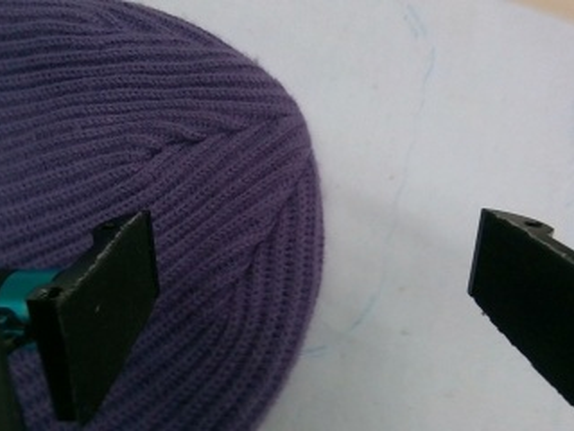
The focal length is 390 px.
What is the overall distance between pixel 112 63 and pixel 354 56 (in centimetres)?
10.6

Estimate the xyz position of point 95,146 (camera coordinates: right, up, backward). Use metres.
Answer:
(-0.066, 0.024, -0.131)

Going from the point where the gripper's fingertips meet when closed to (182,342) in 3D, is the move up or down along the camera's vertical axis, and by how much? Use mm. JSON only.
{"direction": "down", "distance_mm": 33}

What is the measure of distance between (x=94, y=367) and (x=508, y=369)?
0.14 m

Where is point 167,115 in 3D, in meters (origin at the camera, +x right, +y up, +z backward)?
(-0.042, 0.035, -0.137)

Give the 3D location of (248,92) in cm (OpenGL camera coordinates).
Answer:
(-1.4, 4.6, -14.4)

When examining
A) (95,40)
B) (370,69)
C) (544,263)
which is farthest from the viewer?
(370,69)

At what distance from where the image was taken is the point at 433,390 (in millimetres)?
139

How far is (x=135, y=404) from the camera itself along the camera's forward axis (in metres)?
0.11

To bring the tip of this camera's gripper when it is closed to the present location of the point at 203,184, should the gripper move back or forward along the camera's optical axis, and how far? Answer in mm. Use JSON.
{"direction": "forward", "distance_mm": 22}

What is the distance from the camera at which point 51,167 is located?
0.421ft

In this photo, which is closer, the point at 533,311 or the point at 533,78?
the point at 533,311

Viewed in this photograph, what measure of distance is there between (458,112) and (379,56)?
45mm

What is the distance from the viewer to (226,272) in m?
0.13

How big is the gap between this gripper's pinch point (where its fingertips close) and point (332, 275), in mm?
41

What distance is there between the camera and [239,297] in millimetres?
131

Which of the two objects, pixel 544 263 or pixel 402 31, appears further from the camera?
pixel 402 31

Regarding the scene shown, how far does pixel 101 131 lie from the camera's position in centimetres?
13.3

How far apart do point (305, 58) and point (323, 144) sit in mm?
45

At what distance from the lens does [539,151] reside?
0.585ft

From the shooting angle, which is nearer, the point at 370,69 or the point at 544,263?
the point at 544,263

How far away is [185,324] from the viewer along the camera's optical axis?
0.12 metres

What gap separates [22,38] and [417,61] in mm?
164

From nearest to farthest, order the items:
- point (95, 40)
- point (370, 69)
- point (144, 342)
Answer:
1. point (144, 342)
2. point (95, 40)
3. point (370, 69)

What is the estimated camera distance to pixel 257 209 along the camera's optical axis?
0.14 metres

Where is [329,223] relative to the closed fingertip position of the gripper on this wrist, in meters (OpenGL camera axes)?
(0.012, 0.003, -0.042)

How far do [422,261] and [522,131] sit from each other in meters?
0.08
